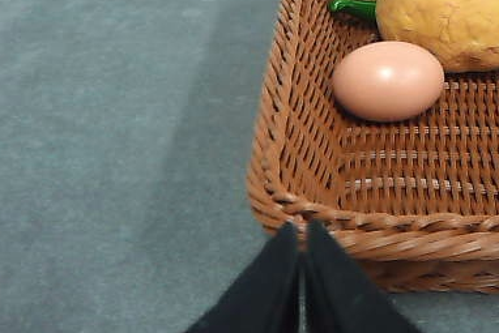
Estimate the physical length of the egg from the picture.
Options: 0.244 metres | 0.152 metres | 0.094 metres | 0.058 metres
0.058 metres
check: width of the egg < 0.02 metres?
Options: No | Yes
No
